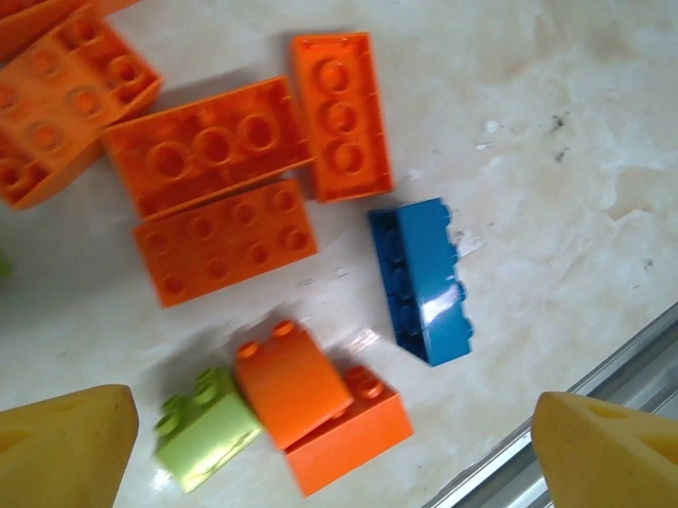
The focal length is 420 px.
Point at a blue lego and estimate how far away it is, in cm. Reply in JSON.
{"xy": [422, 277], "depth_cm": 15.8}
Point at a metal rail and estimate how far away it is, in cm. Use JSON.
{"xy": [631, 365], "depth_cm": 24.2}
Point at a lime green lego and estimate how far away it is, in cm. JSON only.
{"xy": [207, 428], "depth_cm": 13.8}
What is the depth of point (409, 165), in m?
0.187
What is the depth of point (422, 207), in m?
0.156
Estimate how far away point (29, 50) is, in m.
0.127
